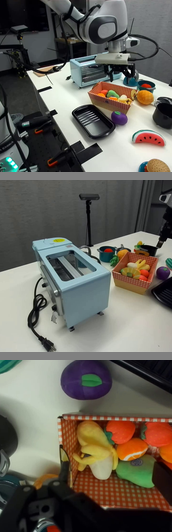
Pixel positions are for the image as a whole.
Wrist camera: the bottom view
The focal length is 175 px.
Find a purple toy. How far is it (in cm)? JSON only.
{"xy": [86, 380], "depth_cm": 26.6}
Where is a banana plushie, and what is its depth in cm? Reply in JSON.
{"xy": [97, 448], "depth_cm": 30.8}
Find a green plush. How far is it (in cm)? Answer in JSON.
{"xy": [136, 470], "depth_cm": 33.5}
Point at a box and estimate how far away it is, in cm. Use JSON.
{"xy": [138, 418], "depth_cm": 24.9}
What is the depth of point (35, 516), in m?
0.114
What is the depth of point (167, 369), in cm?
30.1
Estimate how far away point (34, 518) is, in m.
0.113
